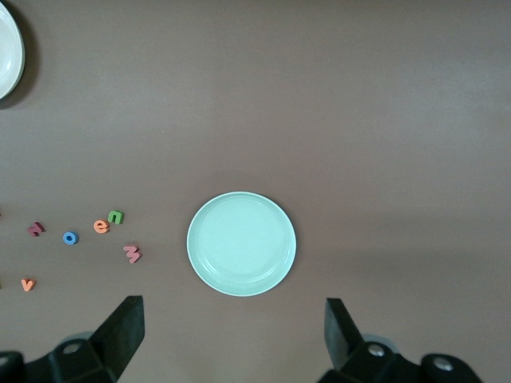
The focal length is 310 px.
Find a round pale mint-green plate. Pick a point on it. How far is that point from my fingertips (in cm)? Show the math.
Where the fingertips would meet: pixel (237, 305), depth: about 16.4 cm
Round pale mint-green plate: pixel (242, 238), depth: about 57.9 cm
Ahead = object depth - fingertip depth = 57.9 - 16.4 = 41.5 cm
Right of the fingertips: about -1.8 cm
Down from the fingertips: about 2.7 cm
Distance = sqrt(ahead^2 + right^2 + down^2) = sqrt(41.5^2 + (-1.8)^2 + 2.7^2) = 41.6 cm
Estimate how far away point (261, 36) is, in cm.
52.6
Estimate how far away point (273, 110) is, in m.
0.54
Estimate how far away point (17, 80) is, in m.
0.55
